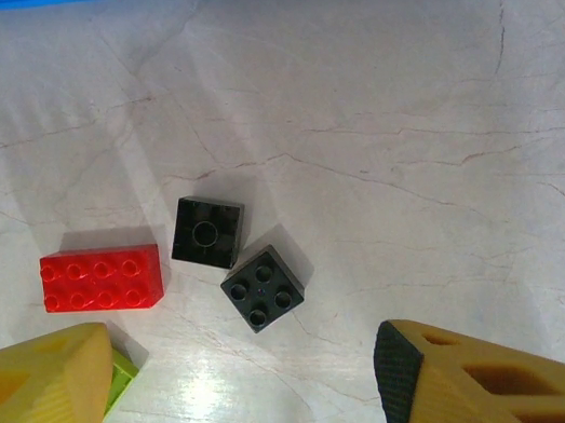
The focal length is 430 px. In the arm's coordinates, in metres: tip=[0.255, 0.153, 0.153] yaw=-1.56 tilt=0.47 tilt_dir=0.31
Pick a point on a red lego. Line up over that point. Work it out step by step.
Red lego: at (102, 280)
Going straight down, the gripper lands at: (279, 246)
Offset right in the image ≈ -0.095 m
Offset up in the image ≈ -0.017 m
Image right, in the arm's axes = (cos(yaw), sin(yaw)) = (cos(-1.56), sin(-1.56)) = (0.011, -1.000)
Image up, in the arm's axes = (-sin(yaw), cos(yaw)) = (1.000, 0.011)
Move = offset right × image right + offset up × image up = -0.095 × (0.011, -1.000) + (-0.017) × (1.000, 0.011) = (-0.018, 0.095) m
Goal = tip + move = (0.255, 0.153) + (-0.018, 0.095) = (0.237, 0.248) m
Distance to move = √((-0.018)² + 0.095²) = 0.097 m
Already lined up (within 0.02 m)? 0.097 ≥ 0.02, so no
